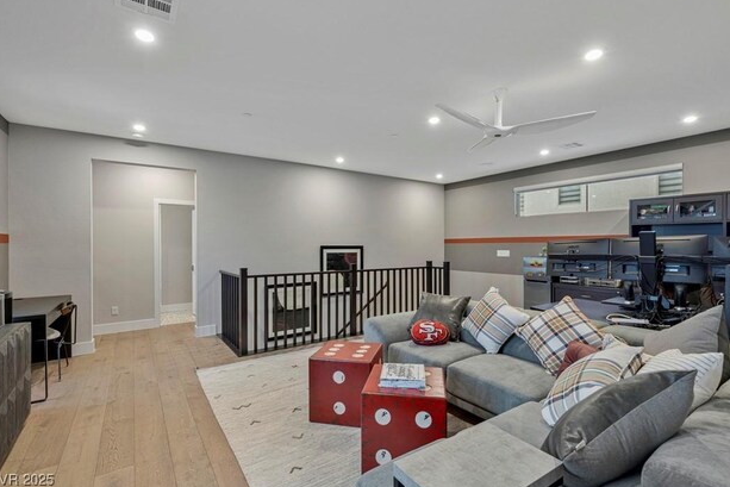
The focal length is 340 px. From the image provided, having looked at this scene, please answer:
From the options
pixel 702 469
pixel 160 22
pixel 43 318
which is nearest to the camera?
pixel 702 469

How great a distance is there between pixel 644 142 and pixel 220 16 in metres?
5.57

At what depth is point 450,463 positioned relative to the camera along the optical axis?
3.75ft

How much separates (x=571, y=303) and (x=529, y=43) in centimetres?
190

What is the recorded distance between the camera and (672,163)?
15.5 ft

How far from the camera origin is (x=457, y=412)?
2715mm

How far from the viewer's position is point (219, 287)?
17.5 feet

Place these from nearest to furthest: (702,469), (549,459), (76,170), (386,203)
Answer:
1. (702,469)
2. (549,459)
3. (76,170)
4. (386,203)

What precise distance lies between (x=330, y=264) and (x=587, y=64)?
4.84 meters

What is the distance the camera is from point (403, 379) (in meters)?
2.08

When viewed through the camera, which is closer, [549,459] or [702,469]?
[702,469]

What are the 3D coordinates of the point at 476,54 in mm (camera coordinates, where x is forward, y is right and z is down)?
(2555, 838, -1418)

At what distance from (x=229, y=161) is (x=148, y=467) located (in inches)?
169

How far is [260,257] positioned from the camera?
225 inches

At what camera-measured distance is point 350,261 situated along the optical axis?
6761 mm

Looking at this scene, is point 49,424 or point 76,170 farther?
point 76,170

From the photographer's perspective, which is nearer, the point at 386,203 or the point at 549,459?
the point at 549,459

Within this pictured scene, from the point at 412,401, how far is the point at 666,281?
1988 mm

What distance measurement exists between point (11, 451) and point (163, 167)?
12.0 feet

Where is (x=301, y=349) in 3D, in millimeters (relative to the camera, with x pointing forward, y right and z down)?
(4500, -817, 1373)

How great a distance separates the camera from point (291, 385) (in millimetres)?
3348

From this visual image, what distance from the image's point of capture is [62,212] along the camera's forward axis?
14.0 ft

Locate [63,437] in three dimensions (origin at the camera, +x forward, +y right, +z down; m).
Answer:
(2.48, -2.14, 1.38)
